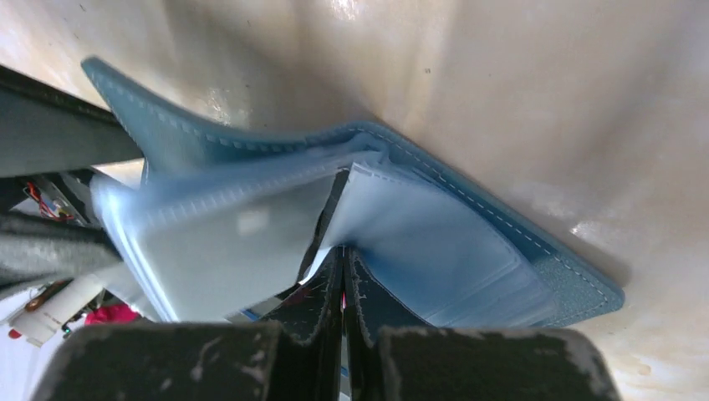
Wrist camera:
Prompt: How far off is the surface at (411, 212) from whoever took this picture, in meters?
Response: 0.113 meters

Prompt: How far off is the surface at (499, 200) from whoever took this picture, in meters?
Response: 0.096 meters

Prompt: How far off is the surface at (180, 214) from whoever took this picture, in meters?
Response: 0.085 meters

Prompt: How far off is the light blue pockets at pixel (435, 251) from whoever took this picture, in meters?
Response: 0.118 meters

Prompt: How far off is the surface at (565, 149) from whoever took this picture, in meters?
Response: 0.078 meters

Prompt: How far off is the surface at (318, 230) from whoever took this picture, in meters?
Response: 0.125 meters

